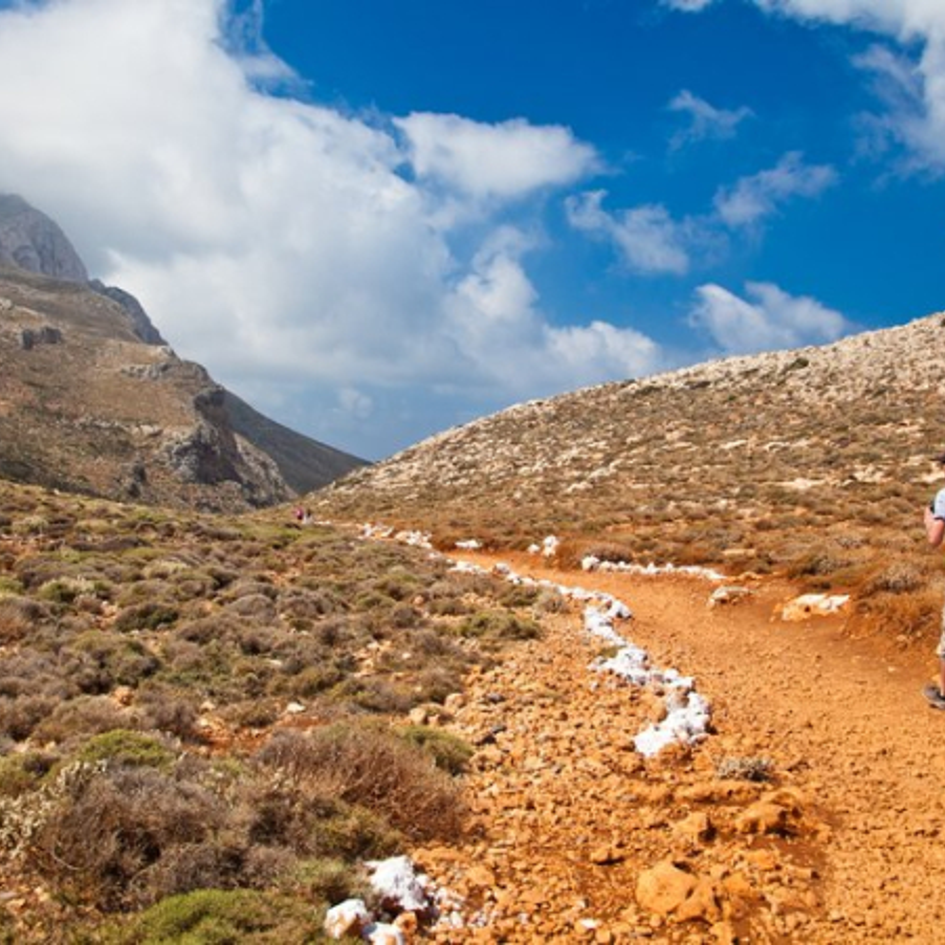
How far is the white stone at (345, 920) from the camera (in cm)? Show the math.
Edges: (324, 918), (374, 918)
Physical size ≈ 30.4 cm
Apparent size = 374 − 324 = 50 px
Focal length ≈ 730 px
Depth = focal length × physical size ÷ apparent size = 730 × 30.4 ÷ 50 = 443.8 cm
